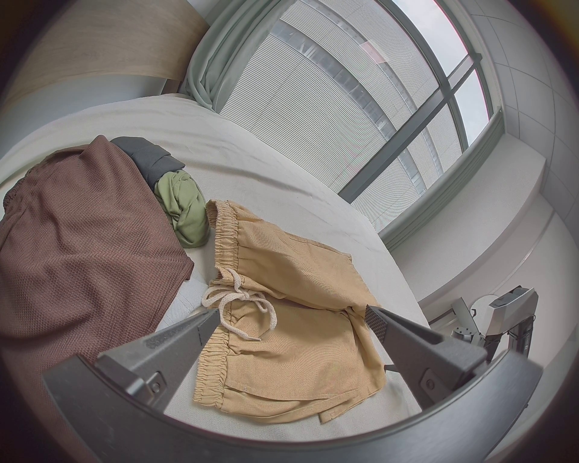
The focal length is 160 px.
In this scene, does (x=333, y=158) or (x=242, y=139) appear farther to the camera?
(x=333, y=158)

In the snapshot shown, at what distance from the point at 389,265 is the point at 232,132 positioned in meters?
1.189

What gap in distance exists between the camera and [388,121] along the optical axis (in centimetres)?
104.2

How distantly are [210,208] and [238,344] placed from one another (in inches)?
7.70

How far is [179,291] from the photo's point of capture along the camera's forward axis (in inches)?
5.88

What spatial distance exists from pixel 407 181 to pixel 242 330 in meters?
1.884

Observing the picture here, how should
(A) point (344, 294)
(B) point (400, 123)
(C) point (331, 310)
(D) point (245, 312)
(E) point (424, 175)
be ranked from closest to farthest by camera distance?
1. (D) point (245, 312)
2. (A) point (344, 294)
3. (C) point (331, 310)
4. (B) point (400, 123)
5. (E) point (424, 175)

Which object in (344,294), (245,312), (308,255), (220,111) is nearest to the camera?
(245,312)

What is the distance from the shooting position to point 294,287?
0.661 ft

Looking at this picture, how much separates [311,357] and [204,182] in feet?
1.273

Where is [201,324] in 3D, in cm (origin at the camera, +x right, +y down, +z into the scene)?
(-4.5, 4.8, 6.7)

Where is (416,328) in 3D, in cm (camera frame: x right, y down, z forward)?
(5.8, 4.4, 5.1)

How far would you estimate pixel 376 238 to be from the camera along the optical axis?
118.6 centimetres

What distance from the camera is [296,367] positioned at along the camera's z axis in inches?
6.63

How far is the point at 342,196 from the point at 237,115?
3.774ft

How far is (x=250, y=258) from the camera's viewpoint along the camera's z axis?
19.6cm

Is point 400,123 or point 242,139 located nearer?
point 242,139

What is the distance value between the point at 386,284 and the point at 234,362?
0.691m

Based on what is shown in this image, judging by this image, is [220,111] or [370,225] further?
[370,225]

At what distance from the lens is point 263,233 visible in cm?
20.4

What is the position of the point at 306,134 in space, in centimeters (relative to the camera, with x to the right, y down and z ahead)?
(13.7, -74.7, 108.1)

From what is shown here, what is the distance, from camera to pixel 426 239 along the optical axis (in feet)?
5.174

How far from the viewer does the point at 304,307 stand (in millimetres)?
248
